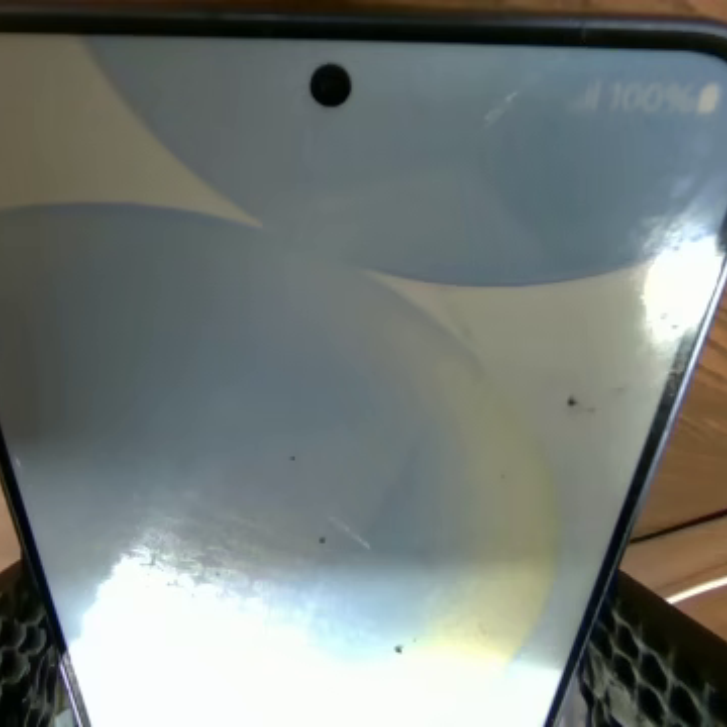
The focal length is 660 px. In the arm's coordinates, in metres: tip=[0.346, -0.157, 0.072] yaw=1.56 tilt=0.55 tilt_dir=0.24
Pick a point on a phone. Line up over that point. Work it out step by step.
Phone: at (334, 243)
Where the gripper would land: (322, 596)
Error right in the image ≈ 0.004 m
Error up in the image ≈ 0.053 m
Image right, in the arm's axes = (cos(yaw), sin(yaw)) = (cos(1.56), sin(1.56)) = (0.011, 1.000)
Image up, in the arm's axes = (-sin(yaw), cos(yaw)) = (-1.000, 0.011)
Move = error right · image right + error up · image up = 0.004 · (0.011, 1.000) + 0.053 · (-1.000, 0.011) = (-0.053, 0.005) m
New position = tip + move = (0.346, -0.157) + (-0.053, 0.005) = (0.293, -0.152) m
Length of the move = √((-0.053)² + 0.005²) = 0.053 m
Lined up before the move (within 0.02 m)? 0.053 ≥ 0.02, so no
